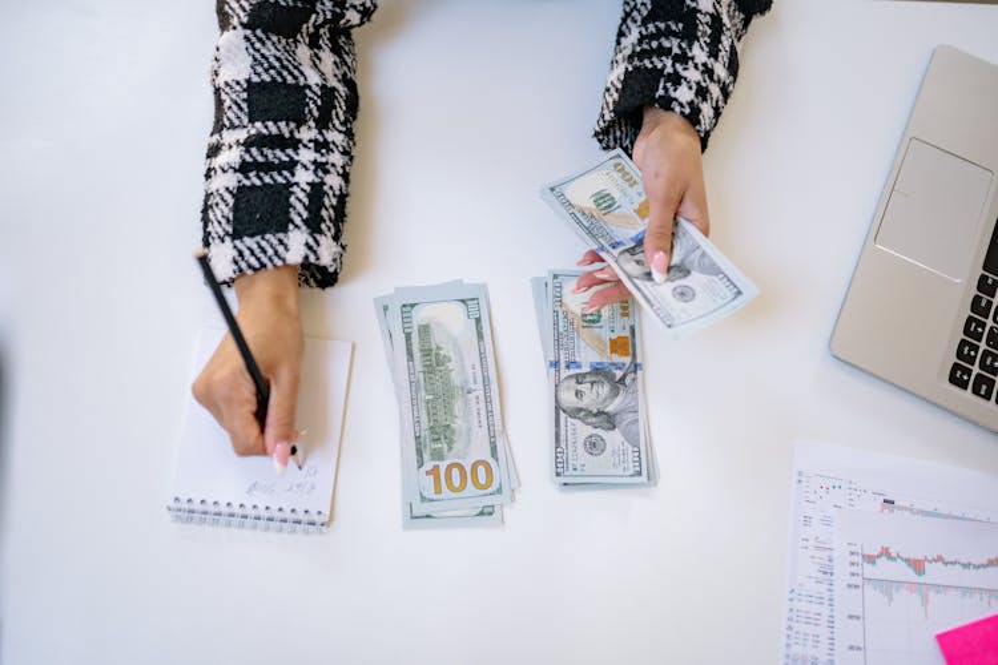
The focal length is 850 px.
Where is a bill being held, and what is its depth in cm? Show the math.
Pixel: (622, 248)
Opposite edges: (563, 178), (728, 314)
Apparent span = sqrt((728 - 563)^2 + (314 - 178)^2) = 214 px
Actual span ≈ 14.3 cm
Depth = focal length * actual span / apparent span = 850 * 14.3 / 214 = 56.8 cm
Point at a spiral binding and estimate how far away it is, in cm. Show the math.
Pixel: (246, 516)
Opposite edges: (166, 508), (328, 523)
Apparent span = sqrt((328 - 166)^2 + (523 - 508)^2) = 163 px
Actual span ≈ 10.1 cm
Depth = focal length * actual span / apparent span = 850 * 10.1 / 163 = 52.7 cm
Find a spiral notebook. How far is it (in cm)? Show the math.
Pixel: (257, 478)
Opposite edges: (177, 520), (350, 358)
Apparent span = sqrt((350 - 177)^2 + (520 - 358)^2) = 237 px
Actual span ≈ 15.1 cm
Depth = focal length * actual span / apparent span = 850 * 15.1 / 237 = 54.2 cm
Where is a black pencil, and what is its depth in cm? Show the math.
Pixel: (240, 345)
Opposite edges: (200, 249), (298, 464)
Apparent span = sqrt((298 - 200)^2 + (464 - 249)^2) = 236 px
Actual span ≈ 14.4 cm
Depth = focal length * actual span / apparent span = 850 * 14.4 / 236 = 51.9 cm
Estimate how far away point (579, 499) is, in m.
0.542
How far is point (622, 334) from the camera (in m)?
0.573
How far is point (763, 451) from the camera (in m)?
0.553
